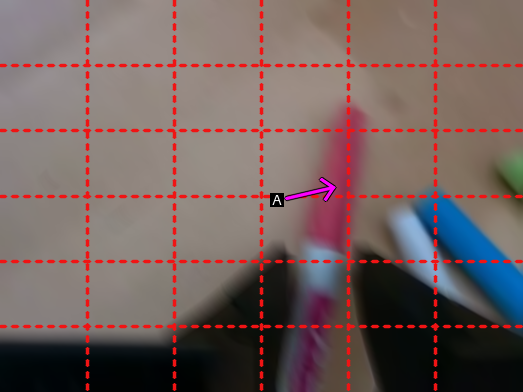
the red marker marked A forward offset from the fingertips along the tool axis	0.4 inches
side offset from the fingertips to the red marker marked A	Right: 0.3 inches
